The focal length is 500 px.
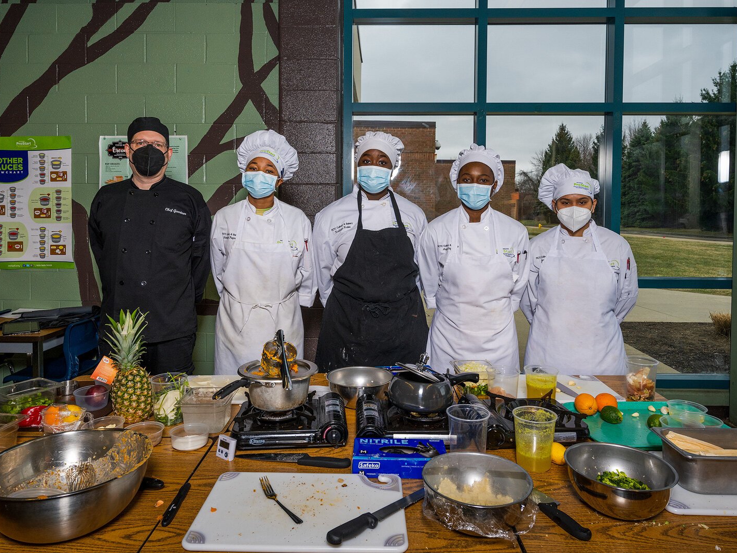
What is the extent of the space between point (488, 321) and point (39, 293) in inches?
146

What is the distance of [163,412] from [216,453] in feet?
1.04

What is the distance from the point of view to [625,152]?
14.0 feet

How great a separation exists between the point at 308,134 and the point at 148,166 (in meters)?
1.48

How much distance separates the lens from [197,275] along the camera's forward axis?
316cm

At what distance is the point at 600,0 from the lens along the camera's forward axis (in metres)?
4.19

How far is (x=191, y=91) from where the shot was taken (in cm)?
406

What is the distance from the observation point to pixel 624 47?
4180 mm

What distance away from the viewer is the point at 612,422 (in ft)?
5.41

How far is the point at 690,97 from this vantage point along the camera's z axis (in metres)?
4.22

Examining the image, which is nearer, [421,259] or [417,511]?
[417,511]

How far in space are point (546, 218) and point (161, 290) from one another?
10.5 feet

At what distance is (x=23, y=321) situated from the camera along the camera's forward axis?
3.45 meters

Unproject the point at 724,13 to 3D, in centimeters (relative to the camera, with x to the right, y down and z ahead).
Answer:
(292, -216, 410)

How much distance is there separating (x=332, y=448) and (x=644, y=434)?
99 centimetres

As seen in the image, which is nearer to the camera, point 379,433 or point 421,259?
point 379,433

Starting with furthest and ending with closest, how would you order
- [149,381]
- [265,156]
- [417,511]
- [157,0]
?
1. [157,0]
2. [265,156]
3. [149,381]
4. [417,511]

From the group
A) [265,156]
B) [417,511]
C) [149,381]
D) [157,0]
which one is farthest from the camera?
[157,0]

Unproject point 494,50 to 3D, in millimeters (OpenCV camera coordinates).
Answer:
(1081, -1944, 4278)

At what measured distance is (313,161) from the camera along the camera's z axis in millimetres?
4014

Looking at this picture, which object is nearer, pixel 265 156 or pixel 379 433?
pixel 379 433

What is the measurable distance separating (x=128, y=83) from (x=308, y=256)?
7.49 ft

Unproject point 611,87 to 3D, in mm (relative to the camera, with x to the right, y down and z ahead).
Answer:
(2052, -1595, 4207)
